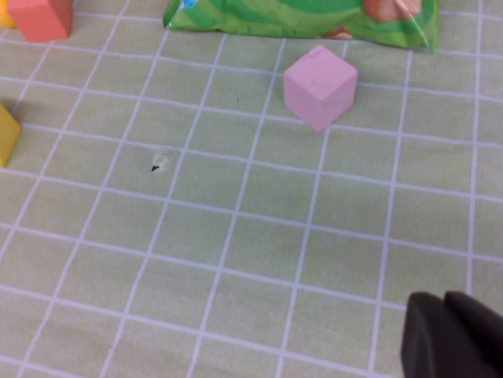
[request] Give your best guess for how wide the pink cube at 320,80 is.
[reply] about 51 mm
